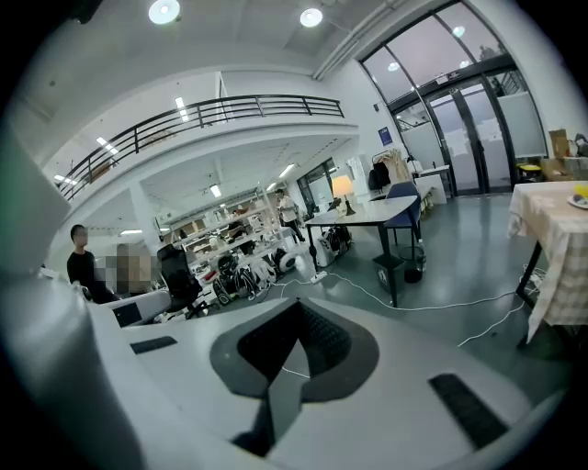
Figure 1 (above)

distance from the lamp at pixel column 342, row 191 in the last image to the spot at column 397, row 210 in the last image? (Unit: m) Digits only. 0.49
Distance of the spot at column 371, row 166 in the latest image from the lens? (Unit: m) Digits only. 3.60
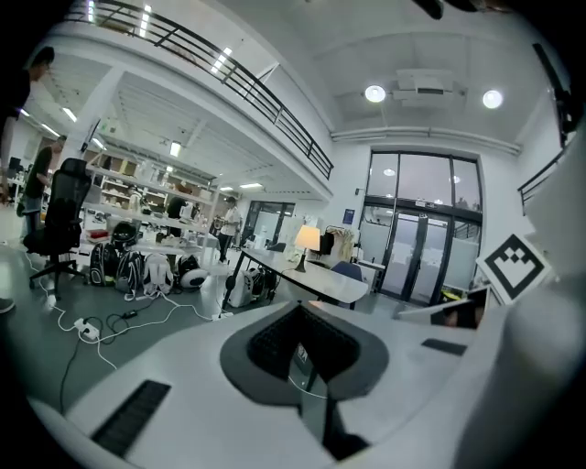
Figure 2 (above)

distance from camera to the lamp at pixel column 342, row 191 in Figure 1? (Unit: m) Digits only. 1.17
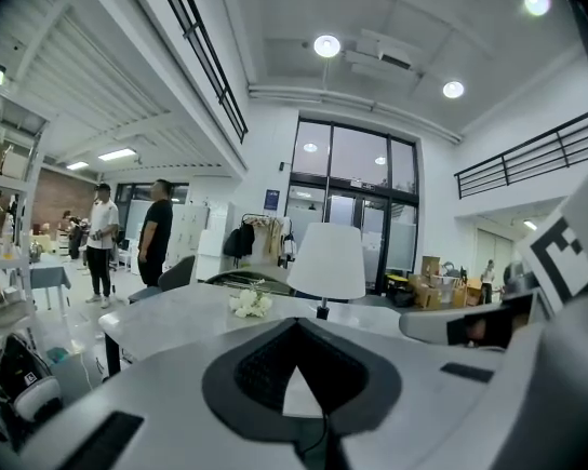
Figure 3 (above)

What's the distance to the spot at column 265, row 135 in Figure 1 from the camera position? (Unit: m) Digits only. 2.34
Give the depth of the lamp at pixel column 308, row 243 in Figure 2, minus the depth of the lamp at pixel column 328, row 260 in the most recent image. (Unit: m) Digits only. 0.65
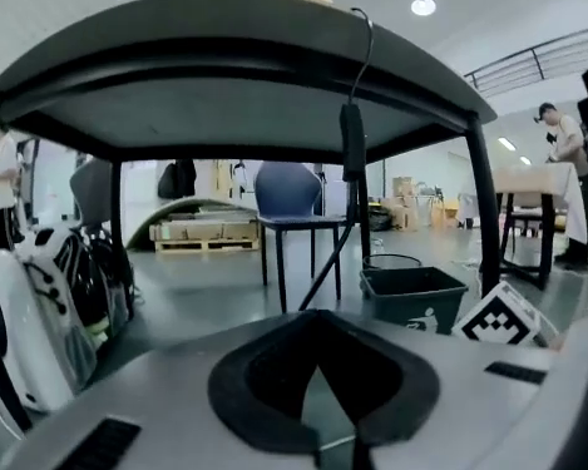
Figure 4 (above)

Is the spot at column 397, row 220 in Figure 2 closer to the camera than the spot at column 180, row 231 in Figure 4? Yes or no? no
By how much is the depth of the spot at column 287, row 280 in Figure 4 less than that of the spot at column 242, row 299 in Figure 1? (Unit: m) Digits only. 0.60
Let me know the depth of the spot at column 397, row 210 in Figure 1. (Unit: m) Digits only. 0.85
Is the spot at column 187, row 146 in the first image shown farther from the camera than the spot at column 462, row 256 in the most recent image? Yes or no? yes
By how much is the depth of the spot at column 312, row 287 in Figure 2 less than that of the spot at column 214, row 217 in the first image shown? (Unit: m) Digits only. 1.39
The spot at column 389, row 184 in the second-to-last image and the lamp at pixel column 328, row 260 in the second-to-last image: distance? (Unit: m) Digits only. 4.40
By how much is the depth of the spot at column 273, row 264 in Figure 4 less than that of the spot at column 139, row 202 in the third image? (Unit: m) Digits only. 1.97
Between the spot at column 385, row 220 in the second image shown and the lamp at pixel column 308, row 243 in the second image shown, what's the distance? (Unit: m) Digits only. 3.57
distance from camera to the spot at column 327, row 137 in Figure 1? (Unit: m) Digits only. 3.14
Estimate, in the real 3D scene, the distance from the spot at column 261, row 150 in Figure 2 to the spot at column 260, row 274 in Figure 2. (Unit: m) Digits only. 2.18
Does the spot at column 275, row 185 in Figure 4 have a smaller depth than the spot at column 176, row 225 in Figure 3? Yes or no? yes
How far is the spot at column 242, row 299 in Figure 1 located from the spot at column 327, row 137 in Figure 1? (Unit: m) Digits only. 3.98
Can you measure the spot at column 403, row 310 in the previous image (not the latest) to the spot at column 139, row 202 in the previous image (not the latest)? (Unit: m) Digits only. 6.89
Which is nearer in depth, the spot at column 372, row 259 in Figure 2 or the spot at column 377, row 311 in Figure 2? spot at column 377, row 311 in Figure 2
